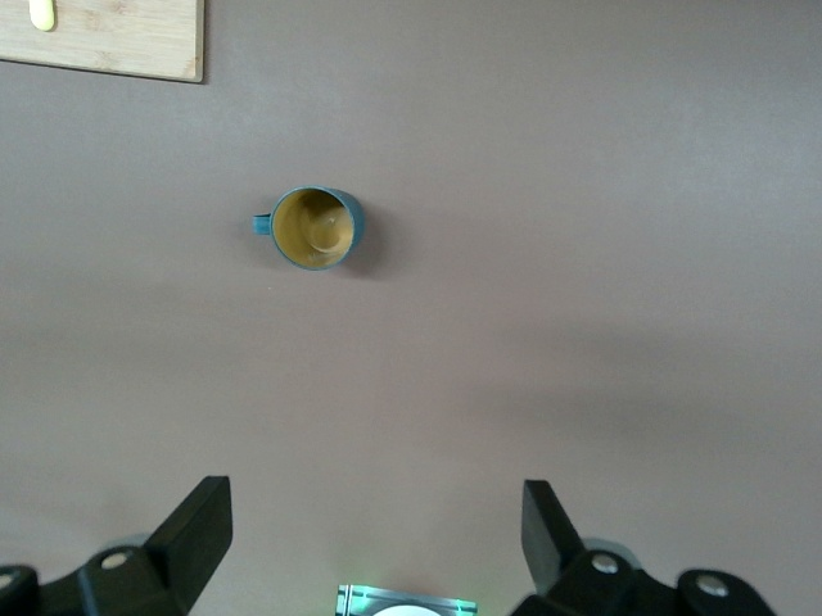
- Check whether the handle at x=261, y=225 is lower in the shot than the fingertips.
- No.
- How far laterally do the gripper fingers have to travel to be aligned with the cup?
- My estimate is 9.9 cm to the left.
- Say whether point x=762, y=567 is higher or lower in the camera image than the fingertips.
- In the camera image, point x=762, y=567 appears lower than the fingertips.
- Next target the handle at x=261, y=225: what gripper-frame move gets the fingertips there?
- Shift 13.9 cm to the left, 10.5 cm up and 34.8 cm forward.
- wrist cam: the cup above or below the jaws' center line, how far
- I'd say 10.9 cm up.
